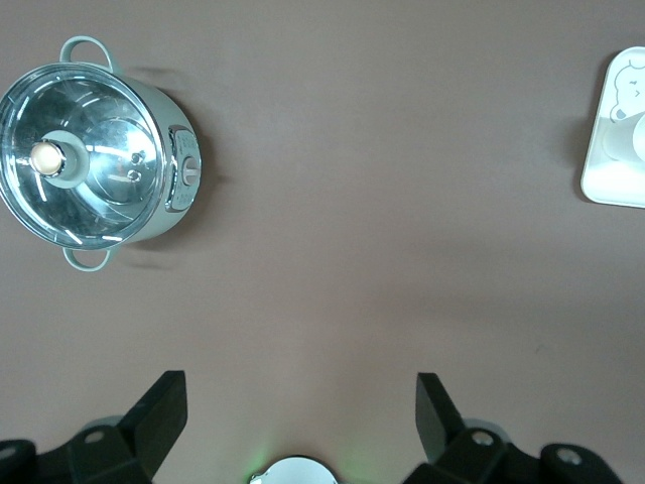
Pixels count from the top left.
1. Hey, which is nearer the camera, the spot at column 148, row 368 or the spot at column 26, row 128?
spot at column 26, row 128
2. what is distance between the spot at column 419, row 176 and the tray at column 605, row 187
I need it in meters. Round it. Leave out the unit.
0.28
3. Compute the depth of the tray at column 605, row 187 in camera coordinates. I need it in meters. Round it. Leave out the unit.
0.59
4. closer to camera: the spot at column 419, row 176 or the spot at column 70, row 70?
spot at column 70, row 70
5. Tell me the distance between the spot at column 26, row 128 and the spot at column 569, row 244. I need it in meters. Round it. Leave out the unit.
0.81
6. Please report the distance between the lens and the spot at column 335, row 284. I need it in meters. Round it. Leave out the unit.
0.65
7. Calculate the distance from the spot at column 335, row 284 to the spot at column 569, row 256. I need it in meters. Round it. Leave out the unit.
0.38
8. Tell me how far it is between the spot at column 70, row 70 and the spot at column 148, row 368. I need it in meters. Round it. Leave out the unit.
0.50
